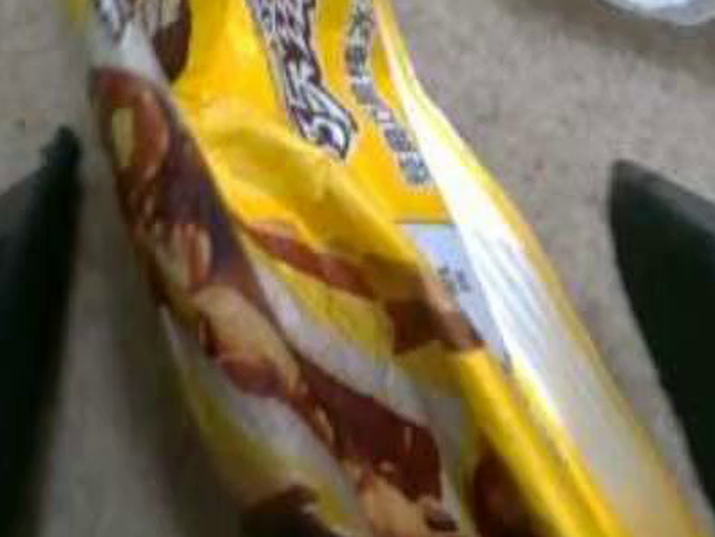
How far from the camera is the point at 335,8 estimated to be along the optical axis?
13.2 cm

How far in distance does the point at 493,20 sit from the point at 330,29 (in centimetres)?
4.7

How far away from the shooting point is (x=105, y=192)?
13.0cm

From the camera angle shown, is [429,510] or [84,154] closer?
[429,510]

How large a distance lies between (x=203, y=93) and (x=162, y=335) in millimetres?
27

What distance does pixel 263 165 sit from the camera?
12.1cm

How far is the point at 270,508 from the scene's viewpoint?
102 millimetres

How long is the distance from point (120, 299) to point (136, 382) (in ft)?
0.033

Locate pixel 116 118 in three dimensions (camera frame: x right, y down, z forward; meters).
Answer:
(-0.031, -0.014, 0.110)

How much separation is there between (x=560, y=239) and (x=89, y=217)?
0.074m

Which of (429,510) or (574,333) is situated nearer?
(429,510)

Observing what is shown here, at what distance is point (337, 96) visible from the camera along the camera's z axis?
0.127 metres

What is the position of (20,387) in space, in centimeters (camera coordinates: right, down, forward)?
(-4.0, 1.1, 10.3)

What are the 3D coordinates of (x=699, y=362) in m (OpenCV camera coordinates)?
(0.041, 0.008, 0.110)

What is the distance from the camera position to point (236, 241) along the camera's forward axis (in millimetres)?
109

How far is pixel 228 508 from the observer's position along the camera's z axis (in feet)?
0.380

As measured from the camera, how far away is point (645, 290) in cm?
12.2

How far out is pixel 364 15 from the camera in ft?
0.442

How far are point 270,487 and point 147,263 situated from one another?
2.6cm
